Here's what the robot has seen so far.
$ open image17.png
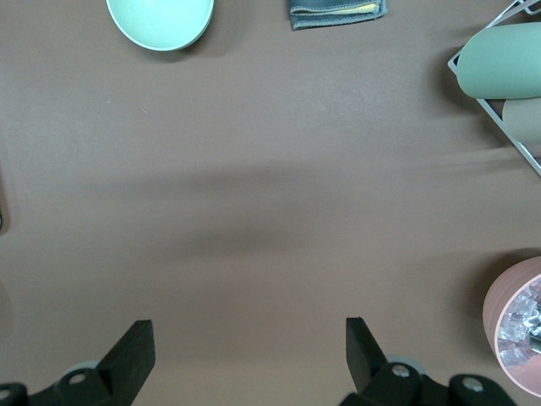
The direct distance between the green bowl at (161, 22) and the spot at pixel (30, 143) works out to 278 mm.
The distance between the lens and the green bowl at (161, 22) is 442 mm.
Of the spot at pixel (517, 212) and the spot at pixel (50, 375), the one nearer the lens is the spot at pixel (517, 212).
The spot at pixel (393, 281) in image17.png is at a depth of 506 mm.
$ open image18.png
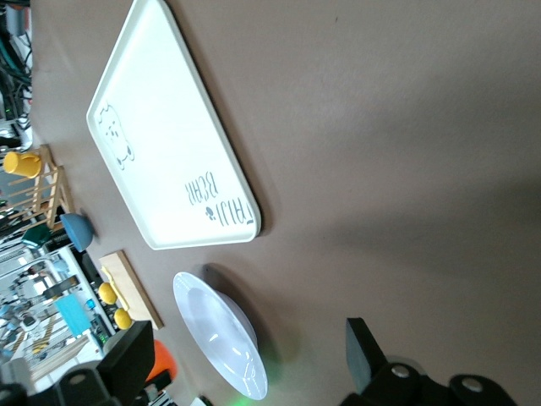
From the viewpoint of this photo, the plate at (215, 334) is 558 mm away.
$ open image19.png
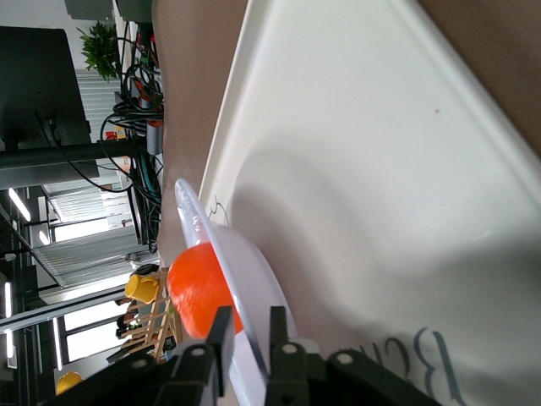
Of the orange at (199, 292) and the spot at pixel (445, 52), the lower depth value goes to the spot at pixel (445, 52).
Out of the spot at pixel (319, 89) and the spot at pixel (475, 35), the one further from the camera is the spot at pixel (319, 89).
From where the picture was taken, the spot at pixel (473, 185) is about 95 mm away.
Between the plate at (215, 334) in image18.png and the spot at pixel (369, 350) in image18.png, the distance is 489 mm.
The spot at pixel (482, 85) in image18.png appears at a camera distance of 157 mm.
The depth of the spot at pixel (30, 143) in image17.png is 504 mm.
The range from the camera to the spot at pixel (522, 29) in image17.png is 339 mm.
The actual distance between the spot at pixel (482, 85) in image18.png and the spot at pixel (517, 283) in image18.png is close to 112 mm.
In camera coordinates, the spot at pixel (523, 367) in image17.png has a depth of 457 mm.
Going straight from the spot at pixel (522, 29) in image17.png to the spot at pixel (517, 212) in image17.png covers 250 mm.
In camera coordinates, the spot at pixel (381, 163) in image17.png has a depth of 468 mm.
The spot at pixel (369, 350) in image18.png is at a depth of 118 mm.
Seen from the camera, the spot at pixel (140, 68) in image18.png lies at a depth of 385 mm.
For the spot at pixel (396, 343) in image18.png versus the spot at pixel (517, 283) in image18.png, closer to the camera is the spot at pixel (517, 283) in image18.png.
